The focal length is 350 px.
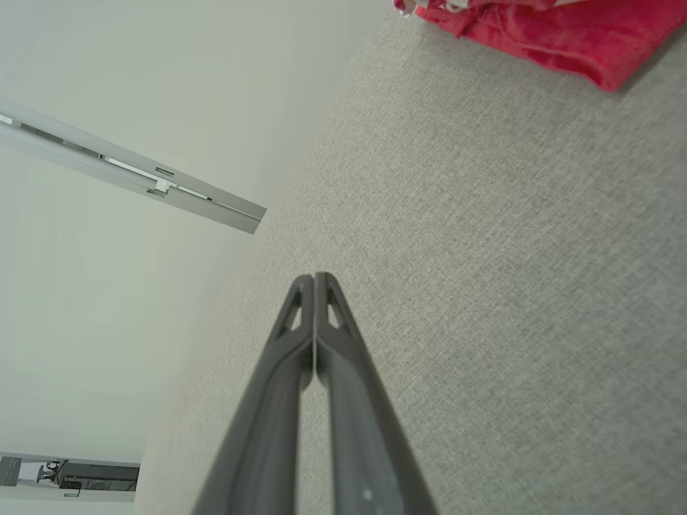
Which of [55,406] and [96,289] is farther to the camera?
[55,406]

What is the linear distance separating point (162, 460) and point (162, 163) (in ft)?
1.738

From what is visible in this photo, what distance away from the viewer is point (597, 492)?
4.55 inches

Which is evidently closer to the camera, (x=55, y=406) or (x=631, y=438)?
(x=631, y=438)

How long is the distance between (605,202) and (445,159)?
89mm

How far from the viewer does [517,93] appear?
18.6 centimetres

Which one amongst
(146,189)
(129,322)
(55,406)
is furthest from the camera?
(55,406)

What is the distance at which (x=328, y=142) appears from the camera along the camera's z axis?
36.6 centimetres

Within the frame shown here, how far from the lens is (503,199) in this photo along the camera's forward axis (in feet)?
0.564

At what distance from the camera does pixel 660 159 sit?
0.130 m

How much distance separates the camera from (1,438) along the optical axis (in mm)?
933

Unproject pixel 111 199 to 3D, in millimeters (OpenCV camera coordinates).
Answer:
(-481, -121, 677)

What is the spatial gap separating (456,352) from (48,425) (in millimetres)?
1325

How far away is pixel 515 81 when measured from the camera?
190mm

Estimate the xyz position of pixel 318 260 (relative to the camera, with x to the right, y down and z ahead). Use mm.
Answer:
(-20, 2, 287)

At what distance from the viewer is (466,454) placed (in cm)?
14.8

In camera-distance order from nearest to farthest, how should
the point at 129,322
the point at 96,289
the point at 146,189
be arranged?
the point at 146,189, the point at 96,289, the point at 129,322

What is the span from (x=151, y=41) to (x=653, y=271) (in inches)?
28.27

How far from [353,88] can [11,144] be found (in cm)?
65.9

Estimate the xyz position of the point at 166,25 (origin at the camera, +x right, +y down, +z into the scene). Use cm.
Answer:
(-29.8, -39.5, 55.5)

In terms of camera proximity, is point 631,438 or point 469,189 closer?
point 631,438

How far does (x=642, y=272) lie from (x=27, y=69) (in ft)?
2.683

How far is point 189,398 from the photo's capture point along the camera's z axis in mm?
450
